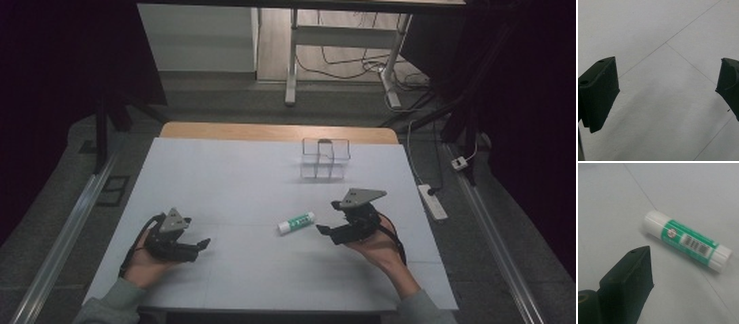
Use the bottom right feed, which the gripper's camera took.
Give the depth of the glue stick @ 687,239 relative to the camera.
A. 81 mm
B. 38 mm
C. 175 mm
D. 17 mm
C
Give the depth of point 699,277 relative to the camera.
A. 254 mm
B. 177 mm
B
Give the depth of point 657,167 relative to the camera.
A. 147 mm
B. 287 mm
B
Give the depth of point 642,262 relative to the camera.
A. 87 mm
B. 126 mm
A
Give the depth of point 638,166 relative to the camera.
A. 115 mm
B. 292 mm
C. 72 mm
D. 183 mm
B
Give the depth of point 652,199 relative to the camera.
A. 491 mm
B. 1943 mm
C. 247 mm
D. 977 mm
C
